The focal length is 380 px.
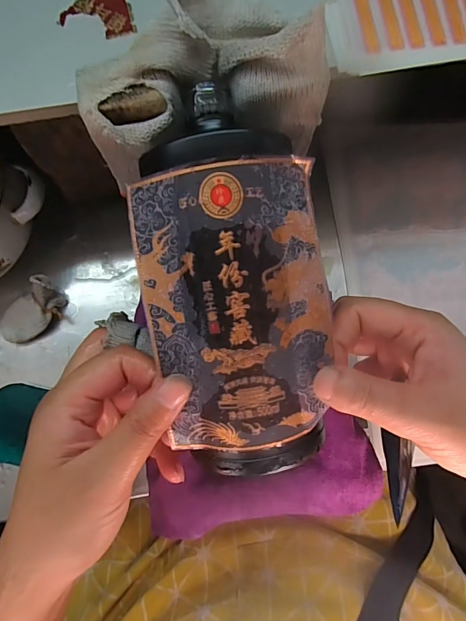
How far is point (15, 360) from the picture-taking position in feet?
1.00

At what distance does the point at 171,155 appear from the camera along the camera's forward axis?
185mm

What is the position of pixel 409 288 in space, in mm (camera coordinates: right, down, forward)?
(147, -18, 318)

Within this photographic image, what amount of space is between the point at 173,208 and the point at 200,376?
82 mm

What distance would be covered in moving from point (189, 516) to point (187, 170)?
20.8 centimetres

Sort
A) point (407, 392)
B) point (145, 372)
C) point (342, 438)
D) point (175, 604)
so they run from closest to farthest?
point (407, 392) → point (145, 372) → point (342, 438) → point (175, 604)

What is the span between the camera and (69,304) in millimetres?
315

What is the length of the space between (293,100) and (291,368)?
137mm

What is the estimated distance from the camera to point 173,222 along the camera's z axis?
18.2 centimetres

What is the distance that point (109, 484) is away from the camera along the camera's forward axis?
0.18 meters

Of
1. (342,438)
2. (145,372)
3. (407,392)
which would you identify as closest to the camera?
(407,392)

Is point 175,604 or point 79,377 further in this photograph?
point 175,604

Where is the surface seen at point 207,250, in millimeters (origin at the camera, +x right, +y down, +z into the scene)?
(-12, -28, 177)

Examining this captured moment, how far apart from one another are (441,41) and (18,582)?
35.0 cm

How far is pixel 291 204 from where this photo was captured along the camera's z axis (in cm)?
18.6

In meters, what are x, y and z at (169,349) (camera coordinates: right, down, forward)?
(-0.032, 0.020, 0.196)

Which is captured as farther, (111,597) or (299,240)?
(111,597)

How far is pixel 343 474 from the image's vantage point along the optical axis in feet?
0.81

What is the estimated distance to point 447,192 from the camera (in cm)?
33.5

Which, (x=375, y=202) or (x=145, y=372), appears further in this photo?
(x=375, y=202)

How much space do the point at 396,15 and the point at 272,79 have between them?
95mm

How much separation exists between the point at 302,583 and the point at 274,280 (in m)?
0.27

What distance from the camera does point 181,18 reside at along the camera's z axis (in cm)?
18.2
